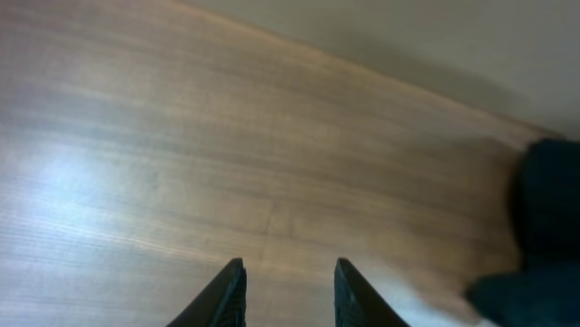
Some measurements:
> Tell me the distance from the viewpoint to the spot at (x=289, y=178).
About 0.467 metres.
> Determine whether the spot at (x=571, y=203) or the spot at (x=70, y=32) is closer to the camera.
I'd say the spot at (x=70, y=32).
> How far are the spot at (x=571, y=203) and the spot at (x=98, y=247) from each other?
Just about 0.778 metres.
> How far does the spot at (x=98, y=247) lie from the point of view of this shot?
The camera is 0.374 metres from the spot at (x=98, y=247).
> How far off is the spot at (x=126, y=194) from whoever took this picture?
0.399 metres from the camera.
